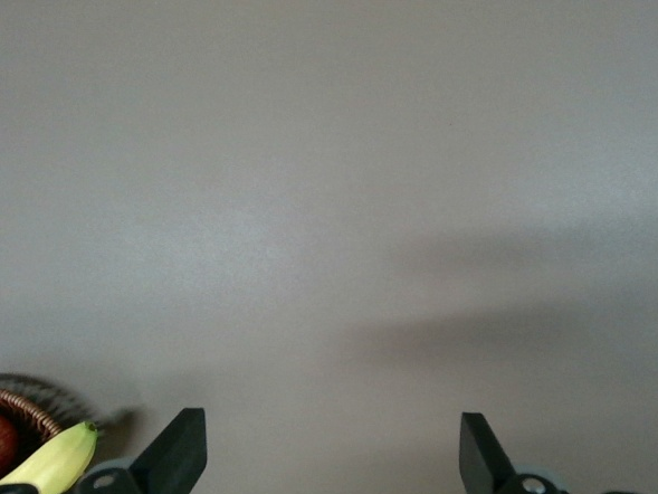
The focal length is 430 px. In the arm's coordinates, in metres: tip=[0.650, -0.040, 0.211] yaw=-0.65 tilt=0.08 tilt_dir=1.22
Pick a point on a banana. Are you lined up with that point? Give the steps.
Banana: pixel (50, 465)
Spot straight below the gripper: (355, 341)
Gap right in the picture ≈ -0.228 m
Gap up in the picture ≈ -0.079 m
Picture right, in the arm's axes = (cos(yaw), sin(yaw)) = (cos(-0.65), sin(-0.65)) = (0.796, -0.605)
Picture up, in the arm's axes = (-sin(yaw), cos(yaw)) = (0.605, 0.796)
Move = gap right × picture right + gap up × picture up = -0.228 × (0.796, -0.605) + (-0.079) × (0.605, 0.796) = (-0.229, 0.075) m
New position = tip + move = (0.650, -0.040) + (-0.229, 0.075) = (0.421, 0.035) m
Distance to move = √((-0.229)² + 0.075²) = 0.241 m
Lined up (within 0.02 m)? 0.241 ≥ 0.02, so no
